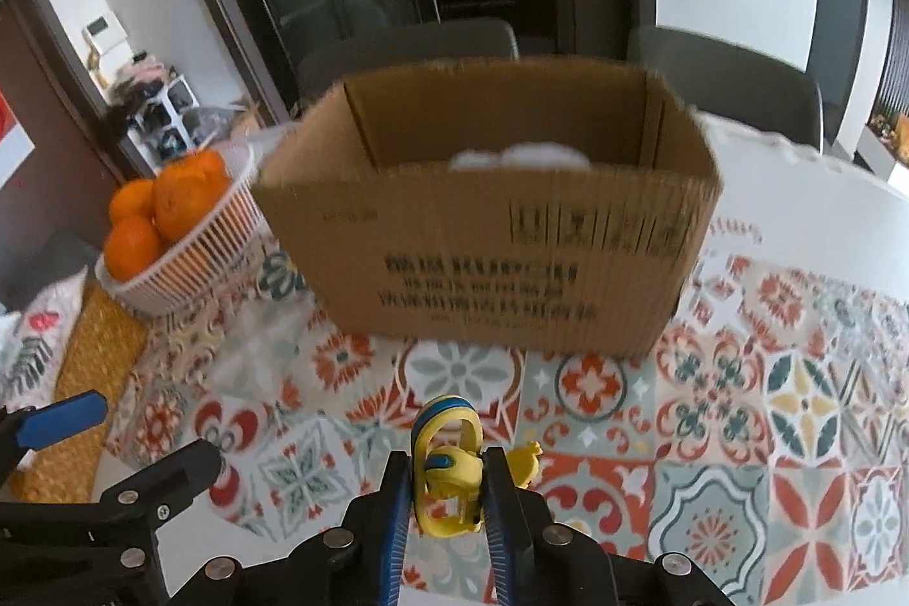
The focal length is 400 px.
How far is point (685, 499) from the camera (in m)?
0.202
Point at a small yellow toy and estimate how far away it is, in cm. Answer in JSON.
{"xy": [446, 472], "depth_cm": 10.3}
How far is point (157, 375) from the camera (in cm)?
33.7
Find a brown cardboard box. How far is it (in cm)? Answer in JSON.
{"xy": [557, 259], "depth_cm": 18.2}
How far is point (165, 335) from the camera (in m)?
0.364
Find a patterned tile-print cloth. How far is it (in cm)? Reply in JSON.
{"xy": [778, 443], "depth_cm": 20.0}
